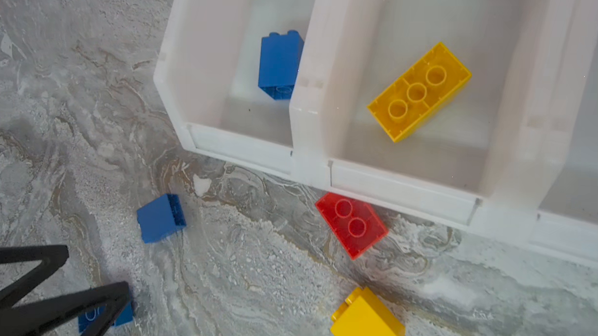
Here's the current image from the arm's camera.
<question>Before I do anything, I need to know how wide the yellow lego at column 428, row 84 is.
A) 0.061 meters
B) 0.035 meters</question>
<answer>B) 0.035 meters</answer>
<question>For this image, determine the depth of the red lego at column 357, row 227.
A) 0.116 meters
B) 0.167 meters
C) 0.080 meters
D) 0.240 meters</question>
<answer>D) 0.240 meters</answer>
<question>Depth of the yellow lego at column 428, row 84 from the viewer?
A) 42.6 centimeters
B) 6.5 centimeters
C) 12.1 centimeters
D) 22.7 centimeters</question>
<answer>D) 22.7 centimeters</answer>
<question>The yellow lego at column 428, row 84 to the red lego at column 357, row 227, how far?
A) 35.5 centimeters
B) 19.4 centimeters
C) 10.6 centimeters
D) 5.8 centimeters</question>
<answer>C) 10.6 centimeters</answer>
